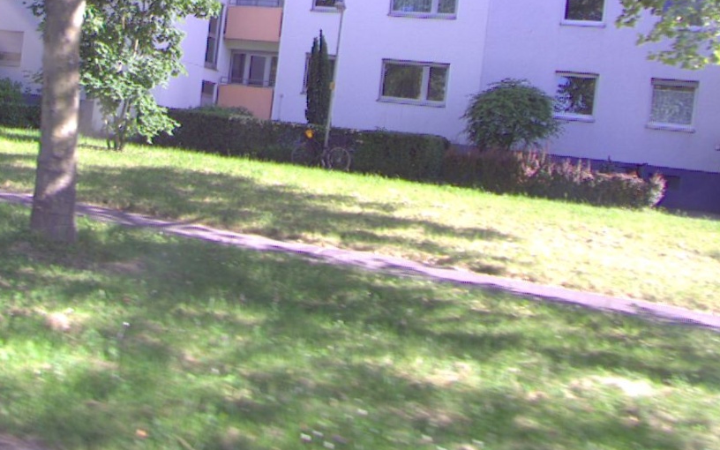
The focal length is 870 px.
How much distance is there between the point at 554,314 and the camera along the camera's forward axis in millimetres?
9275

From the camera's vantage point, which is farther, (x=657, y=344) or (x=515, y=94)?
(x=515, y=94)

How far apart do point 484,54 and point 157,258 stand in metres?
21.2

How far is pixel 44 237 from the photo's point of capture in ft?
26.8

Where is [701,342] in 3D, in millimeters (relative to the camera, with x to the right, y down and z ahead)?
(3190, 1043, 9276)

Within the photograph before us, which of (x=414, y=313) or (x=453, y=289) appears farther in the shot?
(x=453, y=289)

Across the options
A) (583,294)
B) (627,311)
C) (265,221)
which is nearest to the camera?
(627,311)

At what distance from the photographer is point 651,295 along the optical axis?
12.1 meters

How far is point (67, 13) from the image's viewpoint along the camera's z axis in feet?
26.3

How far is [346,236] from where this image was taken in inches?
516

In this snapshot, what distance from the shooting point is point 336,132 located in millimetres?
24477

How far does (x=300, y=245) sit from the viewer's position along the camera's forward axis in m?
12.3

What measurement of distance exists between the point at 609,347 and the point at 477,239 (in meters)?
6.07

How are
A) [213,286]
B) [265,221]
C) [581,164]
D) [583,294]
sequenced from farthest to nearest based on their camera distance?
[581,164]
[265,221]
[583,294]
[213,286]

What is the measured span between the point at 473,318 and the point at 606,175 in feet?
57.7

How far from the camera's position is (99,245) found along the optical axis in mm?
8876

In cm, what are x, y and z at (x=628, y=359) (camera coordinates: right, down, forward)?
(209, 101, 768)

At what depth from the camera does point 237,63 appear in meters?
32.4

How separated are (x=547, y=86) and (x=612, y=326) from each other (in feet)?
64.7

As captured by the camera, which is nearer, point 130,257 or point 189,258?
point 130,257

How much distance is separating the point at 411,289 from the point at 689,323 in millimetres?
3380

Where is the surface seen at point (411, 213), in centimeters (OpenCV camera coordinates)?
(86, -22, 1599)

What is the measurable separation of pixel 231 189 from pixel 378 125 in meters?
13.9
